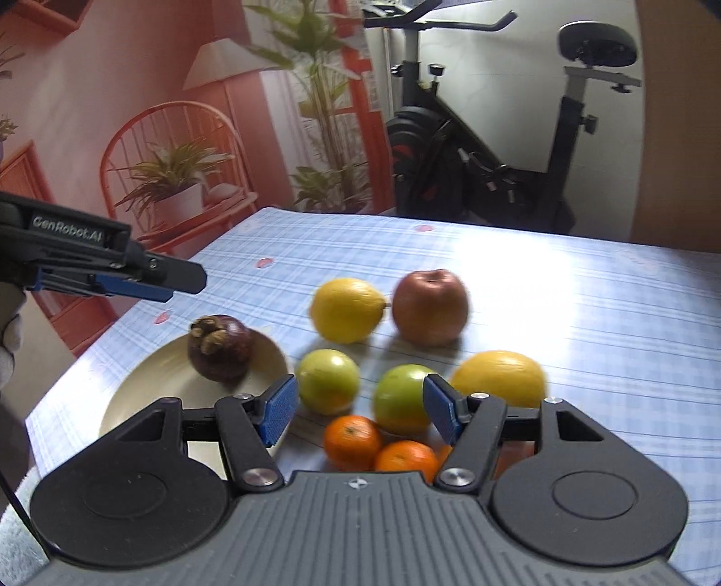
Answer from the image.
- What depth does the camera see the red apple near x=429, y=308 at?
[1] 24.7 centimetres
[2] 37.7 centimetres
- [1] 24.7 centimetres
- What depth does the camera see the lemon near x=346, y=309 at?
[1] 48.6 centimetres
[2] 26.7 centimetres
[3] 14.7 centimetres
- [2] 26.7 centimetres
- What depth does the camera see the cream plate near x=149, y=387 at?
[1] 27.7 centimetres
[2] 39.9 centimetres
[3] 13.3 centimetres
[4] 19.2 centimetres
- [1] 27.7 centimetres
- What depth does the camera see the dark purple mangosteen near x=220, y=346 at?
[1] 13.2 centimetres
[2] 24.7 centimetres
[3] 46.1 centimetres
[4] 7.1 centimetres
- [2] 24.7 centimetres
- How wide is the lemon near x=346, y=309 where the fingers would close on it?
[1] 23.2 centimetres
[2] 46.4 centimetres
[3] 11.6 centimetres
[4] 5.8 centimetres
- [4] 5.8 centimetres
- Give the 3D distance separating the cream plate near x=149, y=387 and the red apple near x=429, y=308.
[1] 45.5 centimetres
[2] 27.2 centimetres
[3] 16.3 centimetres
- [2] 27.2 centimetres
